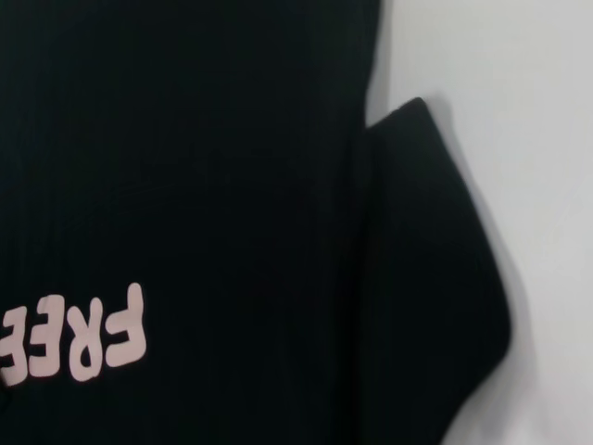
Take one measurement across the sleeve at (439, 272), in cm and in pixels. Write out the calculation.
True size: about 6.1 cm
Edges: (363, 271), (498, 273)
Apparent size = sqrt((498 - 363)^2 + (273 - 271)^2) = 135 px
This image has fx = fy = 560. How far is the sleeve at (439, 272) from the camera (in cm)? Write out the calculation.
Distance from the camera = focal length * true size / apparent size = 560 * 6.1 / 135 = 25.3 cm
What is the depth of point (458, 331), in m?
0.238
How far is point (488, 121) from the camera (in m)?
0.255
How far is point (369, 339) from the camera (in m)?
0.259
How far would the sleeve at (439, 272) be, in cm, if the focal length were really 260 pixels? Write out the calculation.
Distance from the camera = focal length * true size / apparent size = 260 * 6.1 / 135 = 11.7 cm
